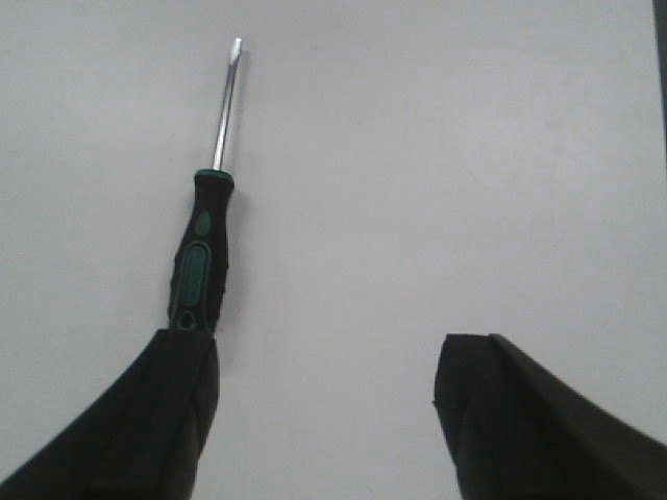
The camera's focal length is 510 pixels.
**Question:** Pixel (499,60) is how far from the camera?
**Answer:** 36.4 cm

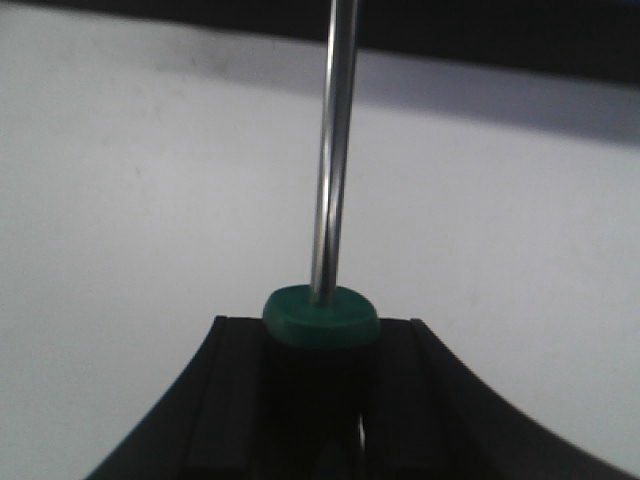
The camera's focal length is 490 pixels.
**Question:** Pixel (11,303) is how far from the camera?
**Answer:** 42.4 cm

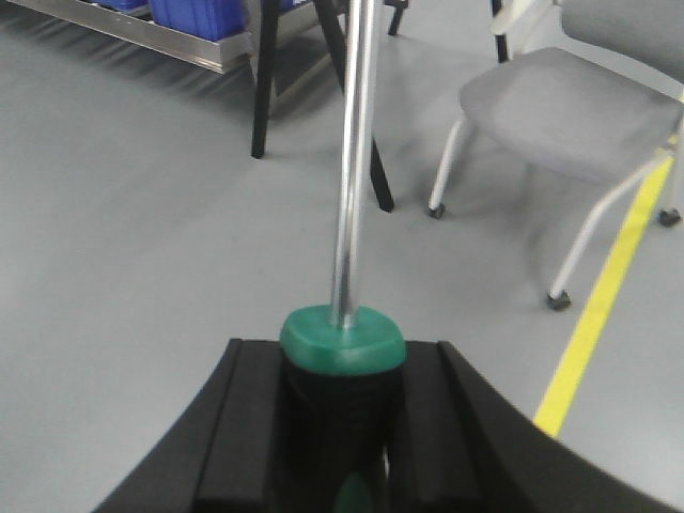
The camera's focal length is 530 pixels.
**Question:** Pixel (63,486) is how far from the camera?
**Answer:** 118.6 cm

